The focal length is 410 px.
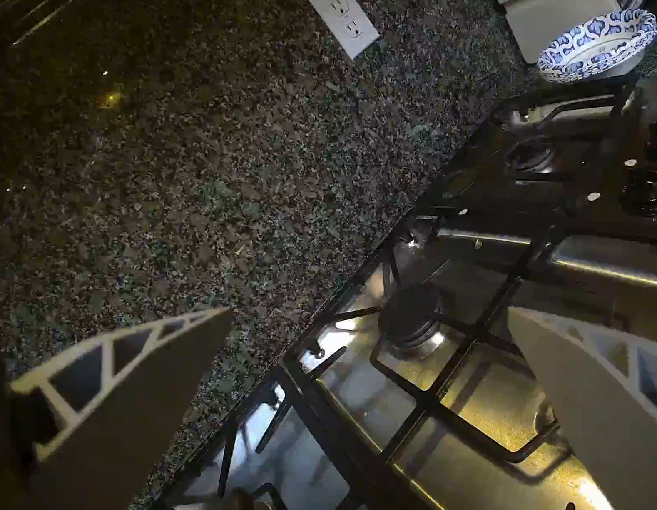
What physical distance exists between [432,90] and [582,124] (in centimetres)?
26.2

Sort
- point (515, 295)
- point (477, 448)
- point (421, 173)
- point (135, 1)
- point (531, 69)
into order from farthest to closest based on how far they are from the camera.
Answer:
1. point (531, 69)
2. point (421, 173)
3. point (135, 1)
4. point (515, 295)
5. point (477, 448)

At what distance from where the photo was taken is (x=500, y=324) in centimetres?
37.1

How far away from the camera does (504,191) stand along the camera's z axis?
0.492 m

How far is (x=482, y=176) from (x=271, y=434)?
1.399 feet

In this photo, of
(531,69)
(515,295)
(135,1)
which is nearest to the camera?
(515,295)

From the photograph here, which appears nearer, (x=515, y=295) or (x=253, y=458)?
(x=515, y=295)

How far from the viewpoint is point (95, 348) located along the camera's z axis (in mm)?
80

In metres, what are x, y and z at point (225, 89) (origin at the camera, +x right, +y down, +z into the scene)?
(-0.140, -0.216, 0.520)

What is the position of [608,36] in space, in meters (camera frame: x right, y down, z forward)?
(0.444, -0.343, 0.535)

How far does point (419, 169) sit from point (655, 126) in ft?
1.208

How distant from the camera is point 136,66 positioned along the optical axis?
470 mm

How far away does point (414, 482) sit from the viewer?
344mm

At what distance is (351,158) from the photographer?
0.617 meters

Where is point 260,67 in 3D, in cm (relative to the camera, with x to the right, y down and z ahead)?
(-9.7, -25.4, 53.4)

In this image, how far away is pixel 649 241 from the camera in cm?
31.5

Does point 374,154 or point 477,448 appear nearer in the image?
point 477,448

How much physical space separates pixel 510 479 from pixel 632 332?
0.491 feet

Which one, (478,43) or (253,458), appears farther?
(478,43)

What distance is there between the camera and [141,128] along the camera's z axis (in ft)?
1.599

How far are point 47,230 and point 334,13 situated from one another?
485mm

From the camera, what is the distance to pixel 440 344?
41.1 cm

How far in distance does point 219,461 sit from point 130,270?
0.254 metres
